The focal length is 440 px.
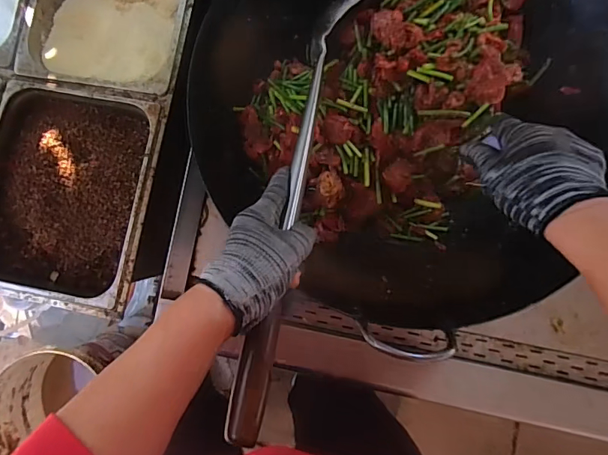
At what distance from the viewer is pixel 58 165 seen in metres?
0.62

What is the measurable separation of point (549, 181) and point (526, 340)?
35.4cm

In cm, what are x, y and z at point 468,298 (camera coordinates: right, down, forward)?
(16.9, 7.3, 50.9)

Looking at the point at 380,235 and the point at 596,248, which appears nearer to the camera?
the point at 596,248

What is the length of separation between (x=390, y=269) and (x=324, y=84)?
229 mm

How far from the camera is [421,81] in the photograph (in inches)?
18.48

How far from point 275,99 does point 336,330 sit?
33.1 cm

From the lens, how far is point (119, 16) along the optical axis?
2.221ft

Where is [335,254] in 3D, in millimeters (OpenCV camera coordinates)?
(34, 31, 544)

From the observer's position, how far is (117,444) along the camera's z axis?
0.28m

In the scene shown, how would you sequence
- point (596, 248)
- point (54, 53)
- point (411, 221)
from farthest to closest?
point (54, 53) → point (411, 221) → point (596, 248)

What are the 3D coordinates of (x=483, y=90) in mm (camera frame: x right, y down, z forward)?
(175, -140, 460)

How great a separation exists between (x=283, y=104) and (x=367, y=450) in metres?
0.49

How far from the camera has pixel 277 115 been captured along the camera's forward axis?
0.52 m

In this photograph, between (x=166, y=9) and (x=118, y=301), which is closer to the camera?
(x=118, y=301)

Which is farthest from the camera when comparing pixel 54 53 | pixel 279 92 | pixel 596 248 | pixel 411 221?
pixel 54 53

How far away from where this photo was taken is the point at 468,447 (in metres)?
1.24

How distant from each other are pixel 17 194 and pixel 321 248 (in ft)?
1.54

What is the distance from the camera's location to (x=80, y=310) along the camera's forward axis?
23.61 inches

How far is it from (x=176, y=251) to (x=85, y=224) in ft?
0.54

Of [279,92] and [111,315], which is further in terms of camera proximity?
[111,315]

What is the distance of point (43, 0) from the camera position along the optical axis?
630 millimetres

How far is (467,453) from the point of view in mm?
1234
